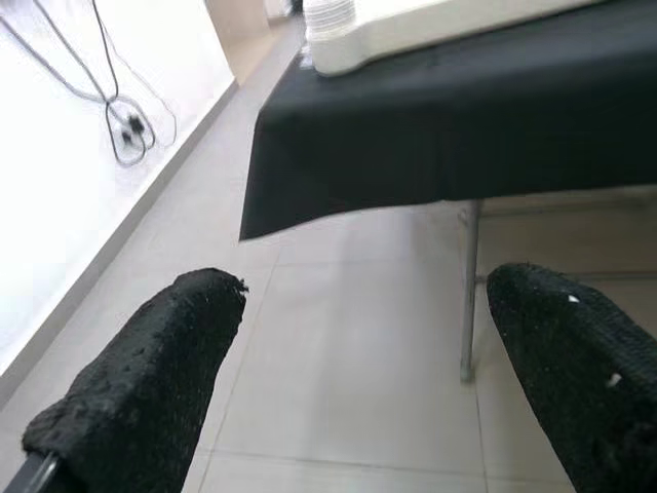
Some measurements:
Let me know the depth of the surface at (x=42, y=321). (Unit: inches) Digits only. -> 51.1
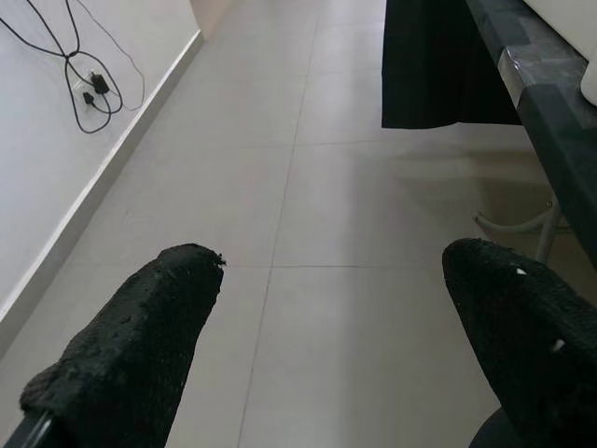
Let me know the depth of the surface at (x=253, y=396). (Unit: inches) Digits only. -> 33.0
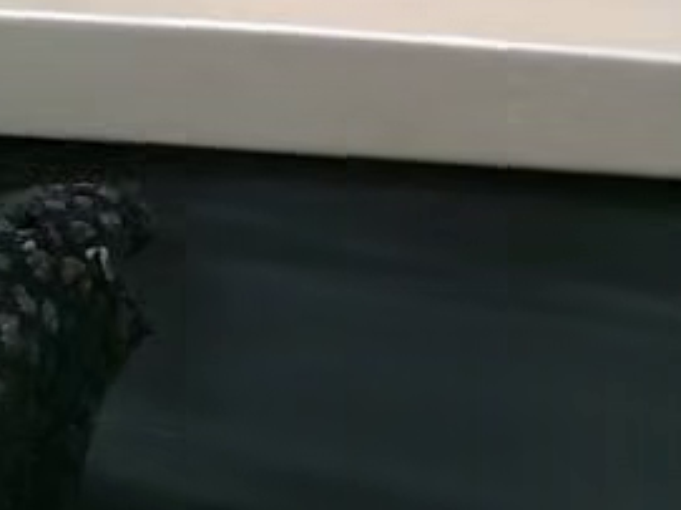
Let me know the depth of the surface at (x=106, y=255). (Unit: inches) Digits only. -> 3.5
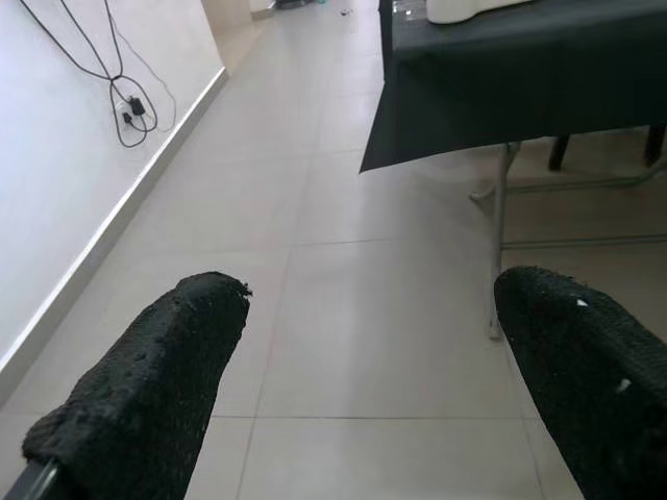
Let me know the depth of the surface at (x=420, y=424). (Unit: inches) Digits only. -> 34.7
